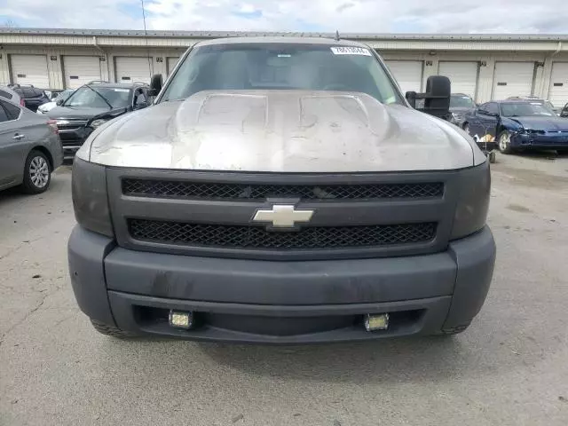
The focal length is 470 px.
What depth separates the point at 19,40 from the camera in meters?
30.1

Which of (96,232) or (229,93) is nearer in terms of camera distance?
(96,232)

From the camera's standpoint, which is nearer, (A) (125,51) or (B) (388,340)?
(B) (388,340)

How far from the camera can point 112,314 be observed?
233 cm

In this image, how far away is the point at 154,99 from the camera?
3.78 m

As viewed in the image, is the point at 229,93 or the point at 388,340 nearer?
the point at 388,340

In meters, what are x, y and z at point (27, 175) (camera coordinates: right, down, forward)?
(-3.99, -0.59, 7.34)

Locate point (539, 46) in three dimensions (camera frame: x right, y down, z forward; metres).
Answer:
(16.45, -10.73, 30.36)

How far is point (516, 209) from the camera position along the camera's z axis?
278 inches

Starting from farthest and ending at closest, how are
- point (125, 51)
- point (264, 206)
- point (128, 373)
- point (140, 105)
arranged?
point (125, 51) > point (140, 105) > point (128, 373) > point (264, 206)

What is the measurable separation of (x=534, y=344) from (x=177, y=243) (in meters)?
2.44

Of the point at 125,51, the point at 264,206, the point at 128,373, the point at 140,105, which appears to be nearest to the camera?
the point at 264,206

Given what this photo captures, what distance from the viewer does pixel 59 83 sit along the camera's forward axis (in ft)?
103

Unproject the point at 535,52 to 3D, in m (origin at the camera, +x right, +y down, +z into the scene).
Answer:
(16.70, -10.63, 31.25)

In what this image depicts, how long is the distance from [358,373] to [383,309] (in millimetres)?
777

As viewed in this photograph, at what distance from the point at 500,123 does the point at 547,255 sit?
10.1m

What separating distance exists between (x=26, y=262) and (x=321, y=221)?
3.60 metres

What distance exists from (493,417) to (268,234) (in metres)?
1.51

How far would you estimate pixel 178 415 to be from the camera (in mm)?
2438

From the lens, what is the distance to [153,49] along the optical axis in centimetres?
3073

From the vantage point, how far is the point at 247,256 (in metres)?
2.25

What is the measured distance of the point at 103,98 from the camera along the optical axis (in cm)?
1135

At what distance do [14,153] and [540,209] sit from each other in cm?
788
